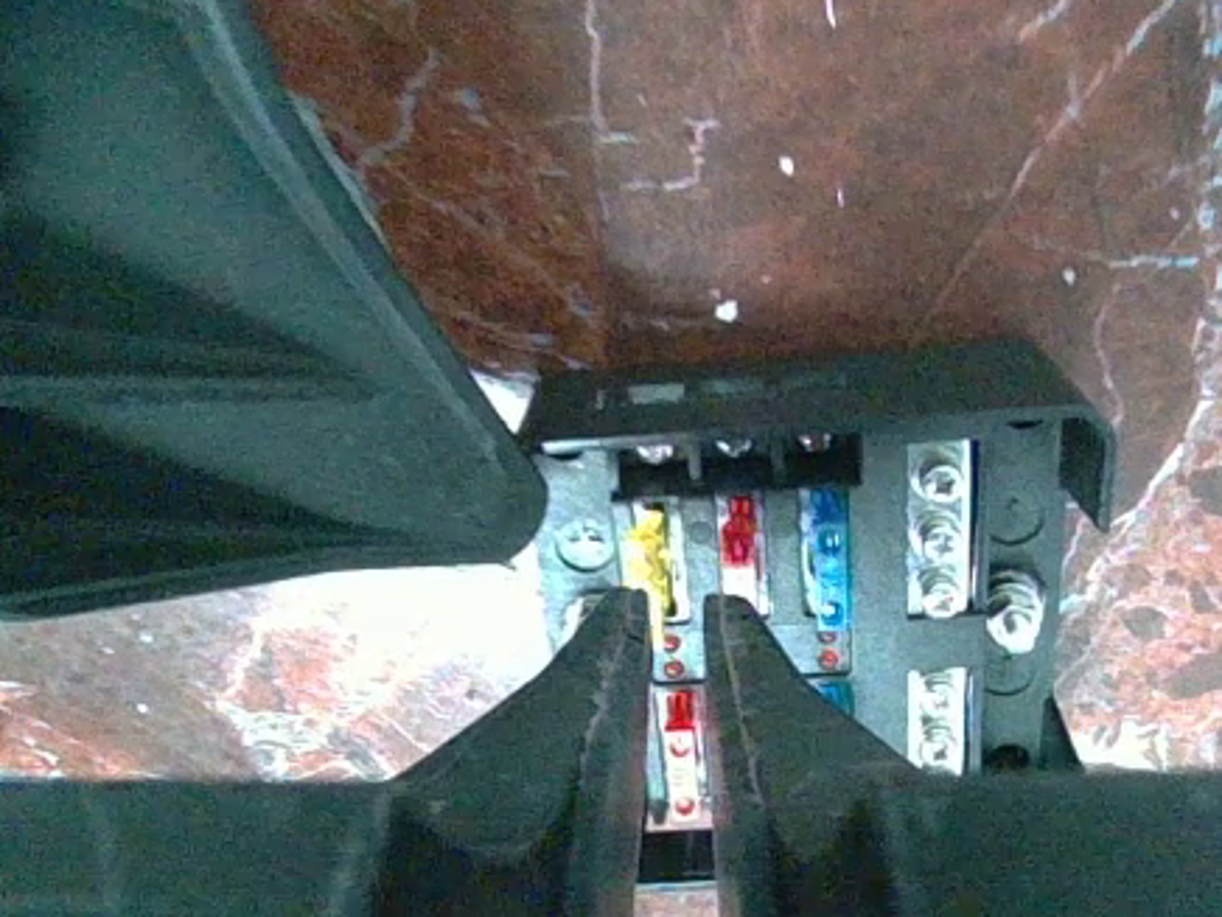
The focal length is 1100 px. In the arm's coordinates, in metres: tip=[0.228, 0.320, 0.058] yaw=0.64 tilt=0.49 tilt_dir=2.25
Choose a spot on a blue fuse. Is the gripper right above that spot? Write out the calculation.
Blue fuse: at (822, 503)
Going straight down, the gripper lands at: (649, 543)
Offset right in the picture ~ 0.026 m
Offset up in the picture ~ 0.007 m
Picture right, in the arm's axes = (cos(yaw), sin(yaw)) = (cos(0.64), sin(0.64)) = (0.802, 0.597)
Picture up, in the arm's axes = (-sin(yaw), cos(yaw)) = (-0.597, 0.802)
Move = offset right * picture right + offset up * picture up = 0.026 * (0.802, 0.597) + 0.007 * (-0.597, 0.802) = (0.017, 0.021) m
New position = tip + move = (0.228, 0.320) + (0.017, 0.021) = (0.245, 0.341) m
Distance to move = sqrt(0.017**2 + 0.021**2) = 0.027 m
Lined up (within 0.02 m)? 0.027 >= 0.02, so no
